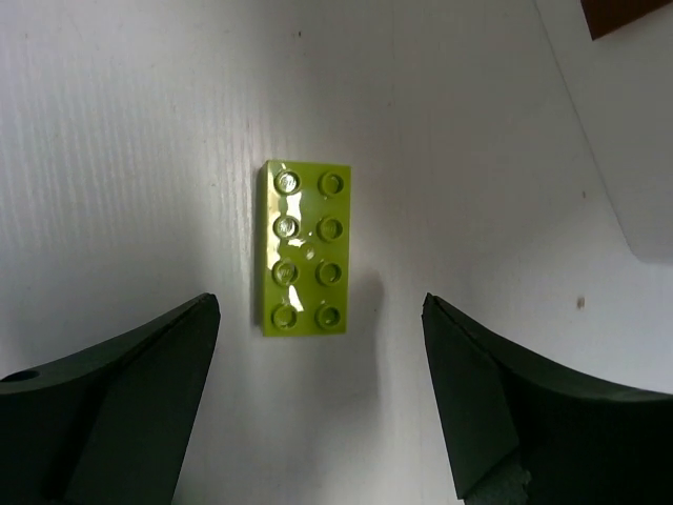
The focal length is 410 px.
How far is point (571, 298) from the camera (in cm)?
20.9
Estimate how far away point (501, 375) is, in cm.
8.0
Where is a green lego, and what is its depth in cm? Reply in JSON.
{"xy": [307, 195], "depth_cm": 14.8}
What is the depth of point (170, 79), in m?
0.150
